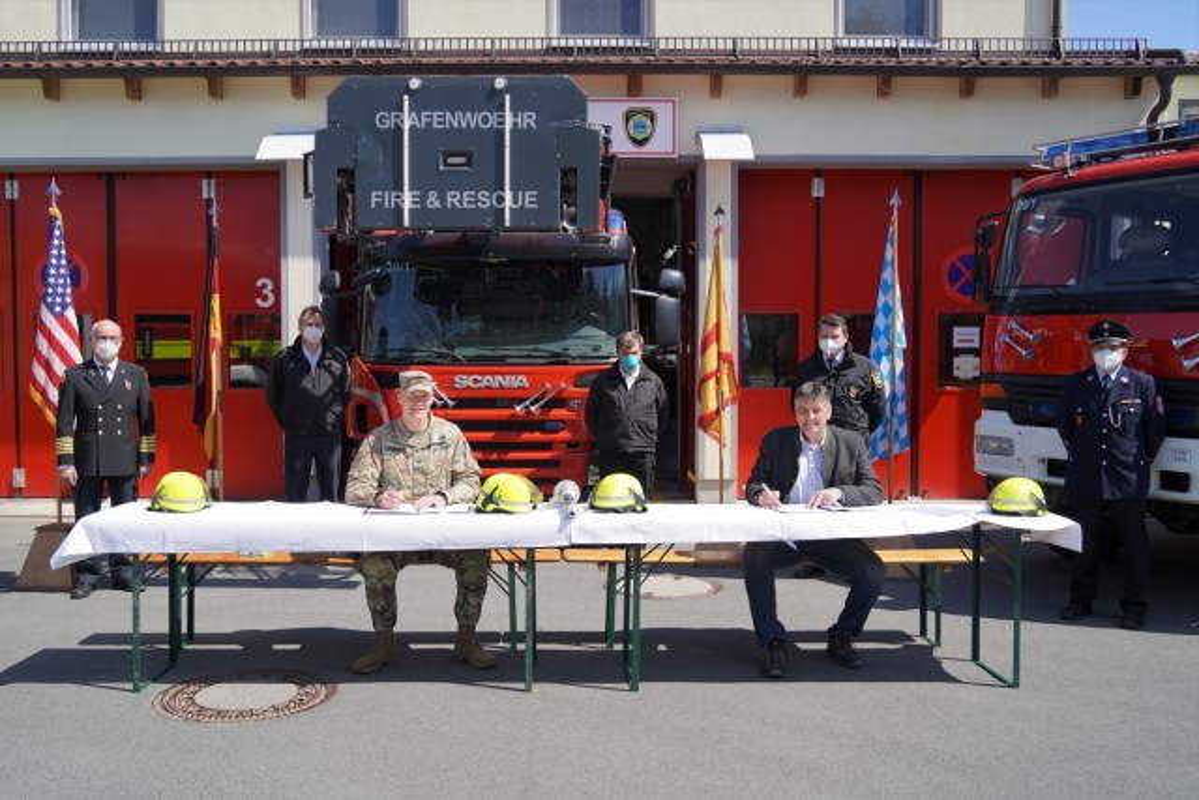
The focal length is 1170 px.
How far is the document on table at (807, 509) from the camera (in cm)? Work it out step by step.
Endpoints: (776, 509), (847, 509)
Actual size ≈ 37.1 cm
Size in the image = 847 - 776 = 71 px
Depth = focal length * actual size / size in the image = 1170 * 37.1 / 71 = 611.4 cm
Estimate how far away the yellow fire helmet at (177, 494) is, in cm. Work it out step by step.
Endpoints: (150, 500), (211, 500)
Actual size ≈ 30.8 cm
Size in the image = 211 - 150 = 61 px
Depth = focal length * actual size / size in the image = 1170 * 30.8 / 61 = 590.8 cm
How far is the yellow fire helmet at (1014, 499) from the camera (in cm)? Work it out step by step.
Endpoints: (987, 501), (1046, 501)
Actual size ≈ 30.6 cm
Size in the image = 1046 - 987 = 59 px
Depth = focal length * actual size / size in the image = 1170 * 30.6 / 59 = 606.8 cm
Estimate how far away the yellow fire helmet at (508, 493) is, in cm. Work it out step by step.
Endpoints: (479, 491), (542, 494)
Actual size ≈ 31.9 cm
Size in the image = sqrt((542 - 479)^2 + (494 - 491)^2) = 63 px
Depth = focal length * actual size / size in the image = 1170 * 31.9 / 63 = 592.4 cm
